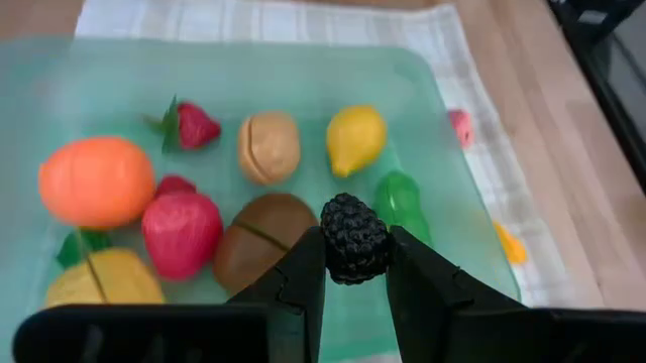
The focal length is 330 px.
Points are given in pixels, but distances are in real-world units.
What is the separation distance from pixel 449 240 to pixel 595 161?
222 millimetres

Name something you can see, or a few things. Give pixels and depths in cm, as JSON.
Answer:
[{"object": "tupperware", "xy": [443, 131], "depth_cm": 20.9}, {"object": "blackberry", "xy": [354, 239], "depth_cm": 9.7}]

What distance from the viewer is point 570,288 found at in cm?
23.1

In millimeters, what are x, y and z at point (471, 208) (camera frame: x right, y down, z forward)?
(84, 13, 187)

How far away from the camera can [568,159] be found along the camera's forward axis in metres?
0.310

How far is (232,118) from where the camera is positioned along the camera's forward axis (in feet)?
0.833

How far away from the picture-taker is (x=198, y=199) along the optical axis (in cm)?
18.2

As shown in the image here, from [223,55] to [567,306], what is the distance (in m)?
0.291

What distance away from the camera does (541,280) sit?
0.235 metres

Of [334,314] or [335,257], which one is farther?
[334,314]

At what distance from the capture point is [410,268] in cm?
7.7

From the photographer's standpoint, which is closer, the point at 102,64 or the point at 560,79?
the point at 102,64

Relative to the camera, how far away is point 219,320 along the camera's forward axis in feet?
0.115

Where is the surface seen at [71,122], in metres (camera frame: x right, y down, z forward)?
(-0.168, -0.041, 0.213)

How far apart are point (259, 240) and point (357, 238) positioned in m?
0.085

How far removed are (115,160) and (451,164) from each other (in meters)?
0.194

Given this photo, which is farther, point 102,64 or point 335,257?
point 102,64

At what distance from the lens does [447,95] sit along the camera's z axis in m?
0.315
